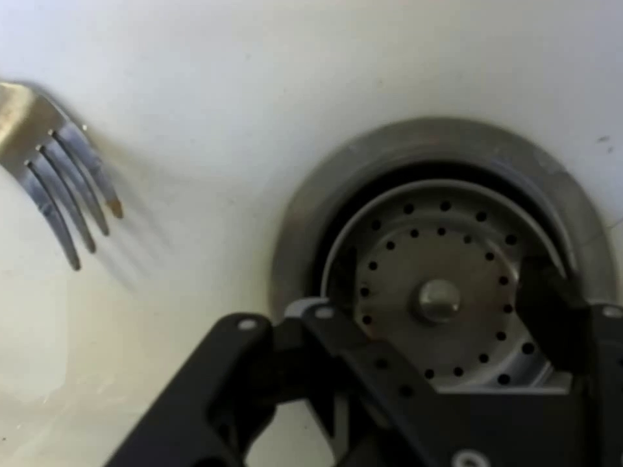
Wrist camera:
point-to-point distance the sink drain near (449, 139)–the stopper near (443, 259) (m) = 0.039
measured depth of the stopper near (443, 259) (m) = 0.153
estimated depth of the fork near (28, 130) (m) = 0.162
Euclidean the fork near (28, 130)–the surface at (293, 405) (m) = 0.124
the sink drain near (449, 139) z distance from camera (m) = 0.151
est. distance the surface at (109, 273) to the surface at (193, 312) (m) = 0.030
d(the surface at (538, 381), the surface at (114, 94)) (m) = 0.167
